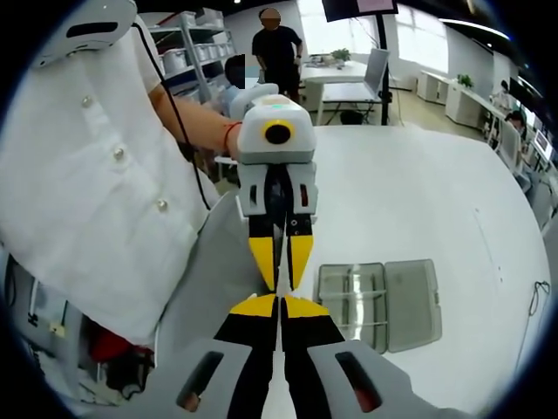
In terms of distance from the camera, does the spot at pixel (205, 133) exceed the spot at pixel (359, 84)?
=> Nope
Tell me which of the spot at pixel (214, 234) and the spot at pixel (183, 205) sits nearer to the lens.
=> spot at pixel (183, 205)
Looking at this photo, what's the depth of the spot at pixel (411, 118) (m)? Round it. Number only.
=> 2.12
Could you estimate how far the spot at pixel (403, 330) is from the camera (m)? Round it. Number only.
=> 0.21
From the viewpoint of this shot, is the spot at pixel (194, 304) under 0.1 meters away?
=> Nope
